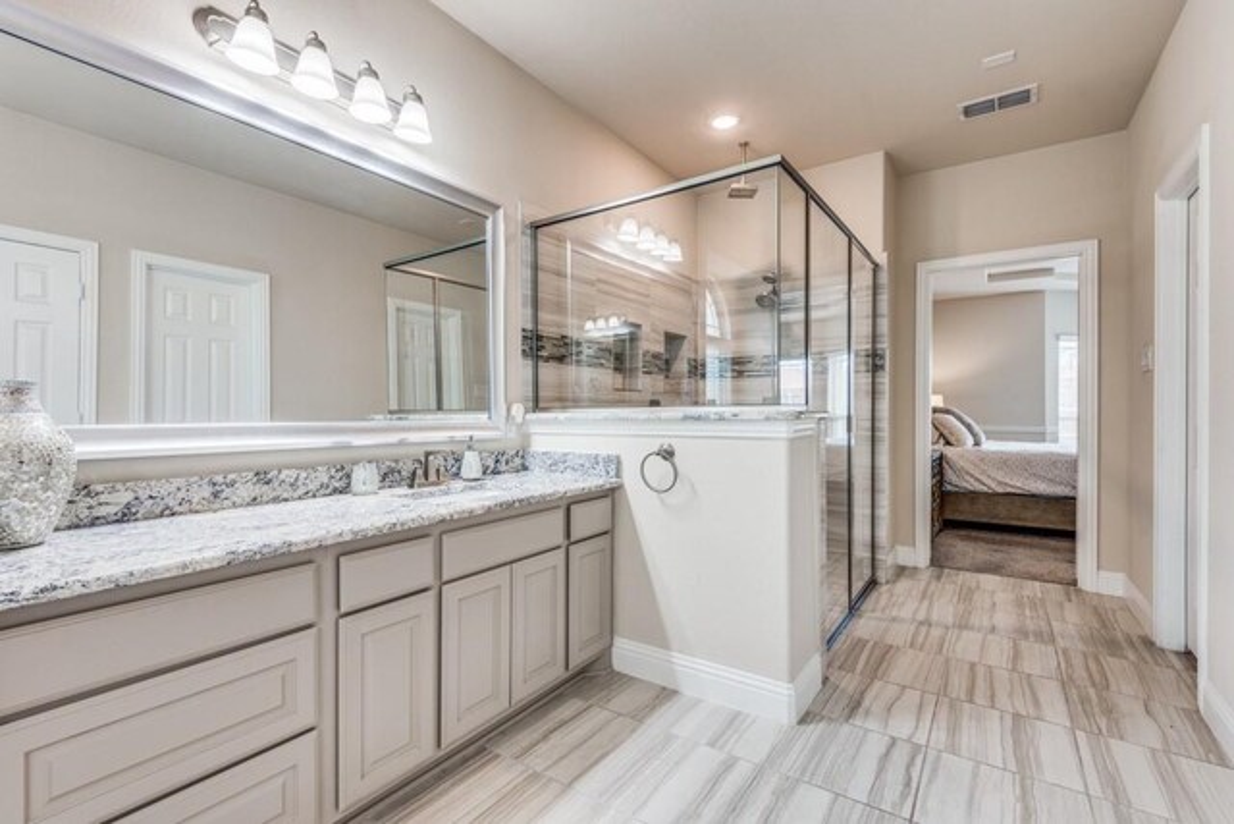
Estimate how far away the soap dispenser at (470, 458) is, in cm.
226.8
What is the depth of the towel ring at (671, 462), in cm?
221.9
